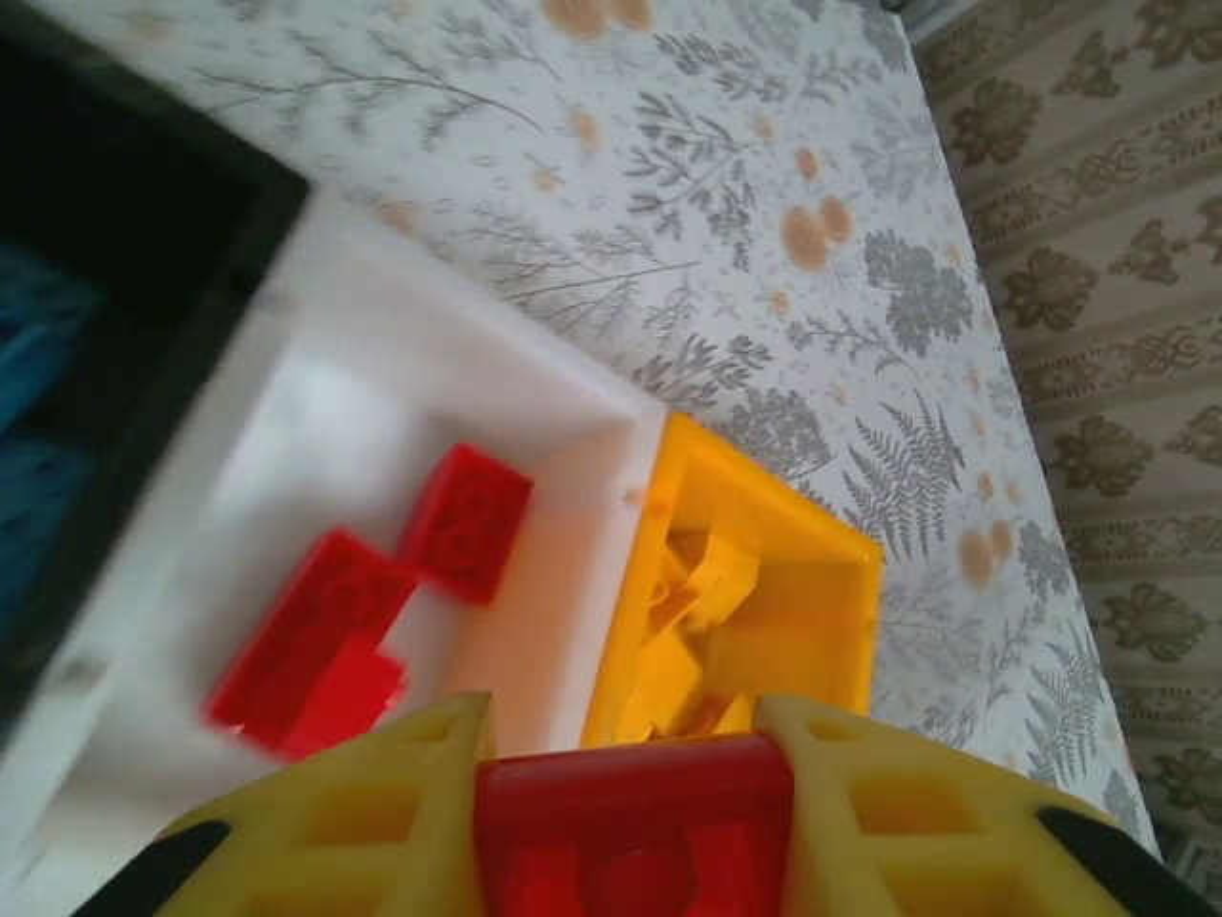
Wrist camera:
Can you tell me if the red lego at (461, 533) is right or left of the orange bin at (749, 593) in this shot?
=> left
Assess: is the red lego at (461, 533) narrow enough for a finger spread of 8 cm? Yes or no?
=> yes
